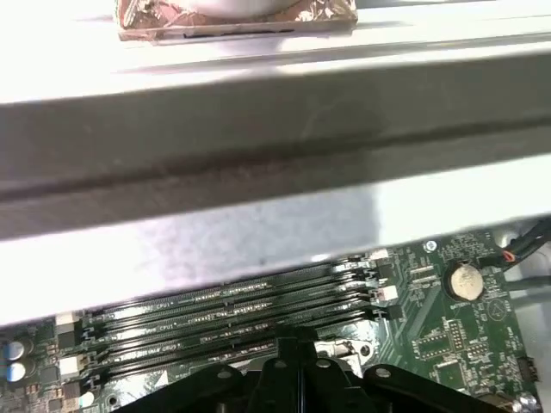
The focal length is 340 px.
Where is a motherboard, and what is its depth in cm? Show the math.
Position in the image: (417, 307)
Opposite edges: (31, 323), (516, 321)
Span in the image = √((516 − 31)² + (323 − 321)²) = 485 px
Physical span ≈ 26.1 cm
Depth = focal length × physical span / span in the image = 340 × 26.1 / 485 = 18.3 cm
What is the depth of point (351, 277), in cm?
18.3
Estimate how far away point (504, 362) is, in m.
0.193
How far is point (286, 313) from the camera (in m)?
0.177
